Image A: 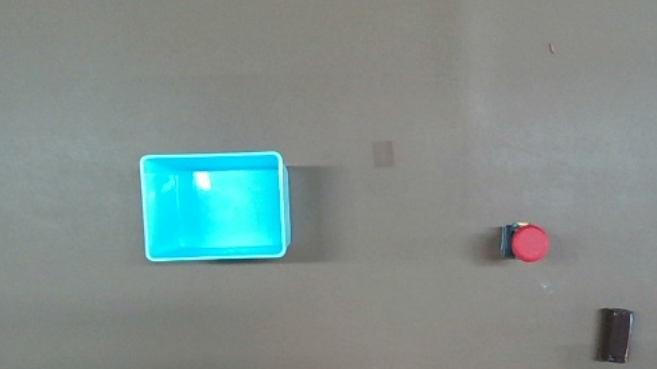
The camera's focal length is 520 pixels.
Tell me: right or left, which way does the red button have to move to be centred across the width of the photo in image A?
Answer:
left
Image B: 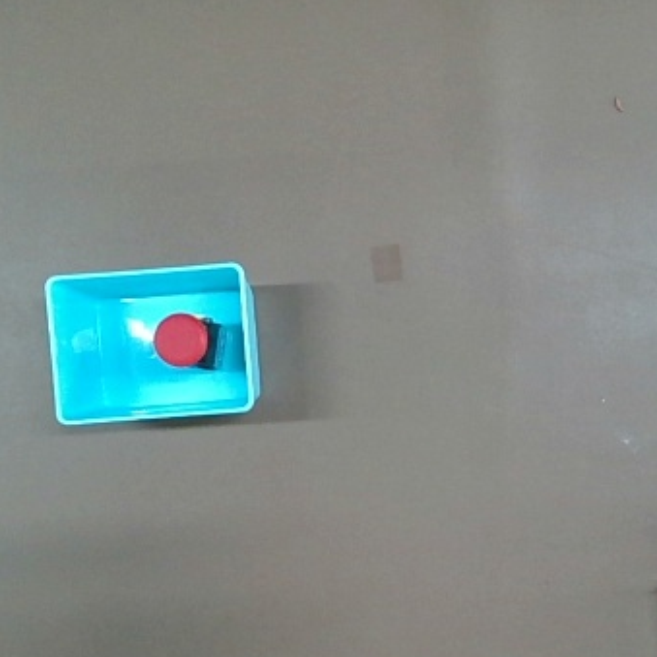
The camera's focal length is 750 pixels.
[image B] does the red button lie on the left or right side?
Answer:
left
